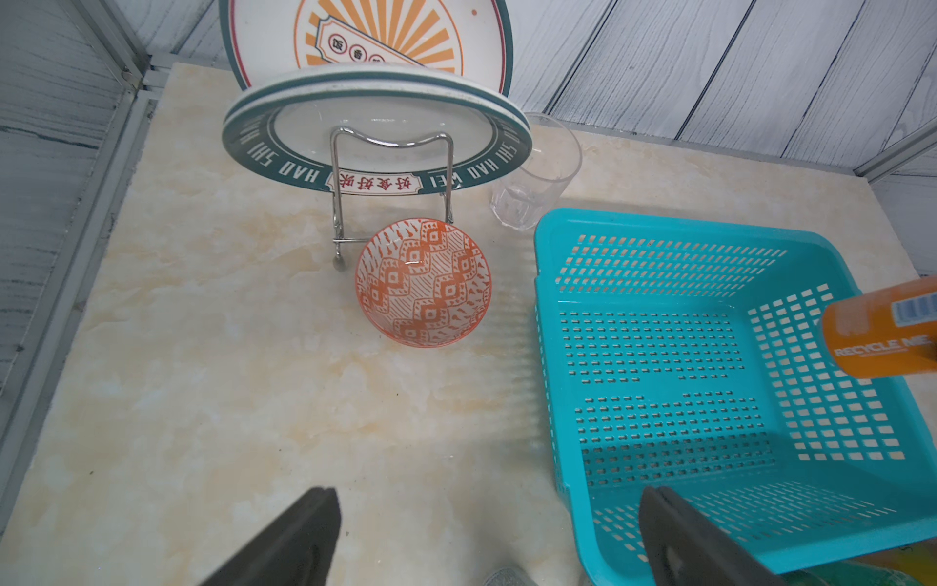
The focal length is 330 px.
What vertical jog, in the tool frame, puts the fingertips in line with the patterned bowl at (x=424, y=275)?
down 3.2 cm
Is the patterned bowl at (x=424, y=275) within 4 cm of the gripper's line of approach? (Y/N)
N
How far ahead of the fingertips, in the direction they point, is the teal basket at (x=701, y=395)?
22.4 cm
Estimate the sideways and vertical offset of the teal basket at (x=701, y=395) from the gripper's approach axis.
right 24.6 cm, down 15.7 cm
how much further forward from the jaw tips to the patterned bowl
24.6 cm
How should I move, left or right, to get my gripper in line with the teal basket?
right
